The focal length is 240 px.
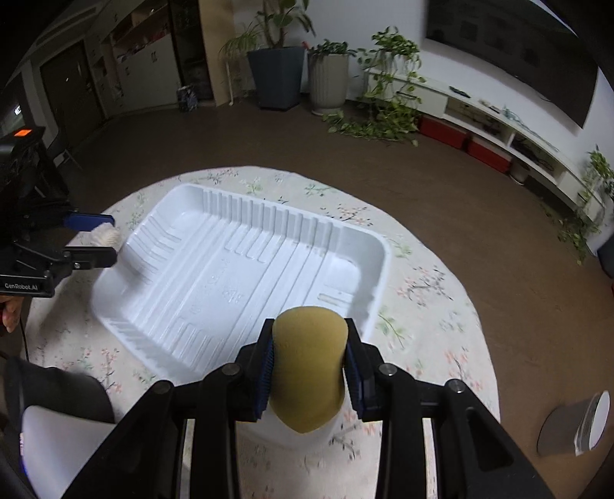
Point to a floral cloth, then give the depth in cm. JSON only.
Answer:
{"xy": [430, 292], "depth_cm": 21.7}

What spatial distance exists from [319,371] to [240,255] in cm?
18.4

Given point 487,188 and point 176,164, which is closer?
point 487,188

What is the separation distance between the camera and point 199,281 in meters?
0.228

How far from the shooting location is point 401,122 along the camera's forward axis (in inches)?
46.26

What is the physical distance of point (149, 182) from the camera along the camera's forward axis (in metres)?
1.149

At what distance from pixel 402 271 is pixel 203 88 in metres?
2.511

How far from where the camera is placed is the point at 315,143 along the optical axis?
1.233m

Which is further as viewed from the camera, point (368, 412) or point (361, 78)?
point (361, 78)

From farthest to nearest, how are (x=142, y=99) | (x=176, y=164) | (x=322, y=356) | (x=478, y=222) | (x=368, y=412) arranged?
(x=142, y=99) > (x=176, y=164) > (x=478, y=222) > (x=322, y=356) > (x=368, y=412)

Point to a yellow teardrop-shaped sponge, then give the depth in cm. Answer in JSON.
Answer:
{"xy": [307, 369], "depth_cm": 8.5}

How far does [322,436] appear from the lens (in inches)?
5.34

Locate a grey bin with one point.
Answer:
(576,430)

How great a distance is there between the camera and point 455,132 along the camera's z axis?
117.6 centimetres

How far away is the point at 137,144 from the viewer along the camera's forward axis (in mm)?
1512

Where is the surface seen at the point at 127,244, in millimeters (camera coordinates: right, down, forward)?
(-212, -26, 217)

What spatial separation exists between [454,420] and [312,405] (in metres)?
0.054

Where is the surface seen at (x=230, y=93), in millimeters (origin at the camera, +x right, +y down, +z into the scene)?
(-713, -1611, 1666)

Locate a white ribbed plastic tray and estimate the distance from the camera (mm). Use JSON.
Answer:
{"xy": [215, 276], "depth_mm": 231}

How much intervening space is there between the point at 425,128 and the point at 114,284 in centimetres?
176.9

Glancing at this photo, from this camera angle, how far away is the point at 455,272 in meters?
0.767
